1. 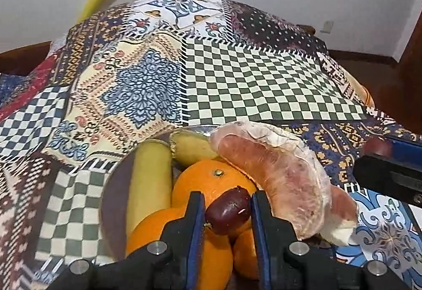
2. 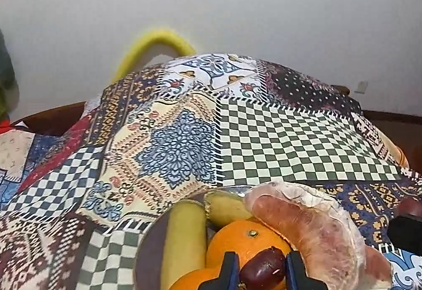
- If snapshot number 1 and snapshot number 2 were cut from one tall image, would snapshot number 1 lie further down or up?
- down
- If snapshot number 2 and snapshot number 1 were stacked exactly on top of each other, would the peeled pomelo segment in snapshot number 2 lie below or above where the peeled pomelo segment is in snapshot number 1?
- below
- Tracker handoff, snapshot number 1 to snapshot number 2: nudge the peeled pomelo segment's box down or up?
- down
